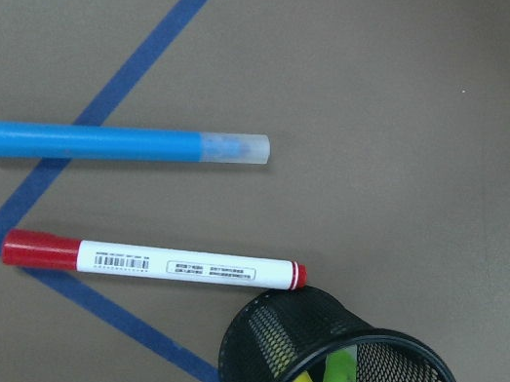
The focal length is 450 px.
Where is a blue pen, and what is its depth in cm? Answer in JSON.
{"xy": [18, 140], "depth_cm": 19.9}
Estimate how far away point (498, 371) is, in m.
0.305
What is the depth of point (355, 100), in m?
0.262
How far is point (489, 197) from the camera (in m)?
0.295
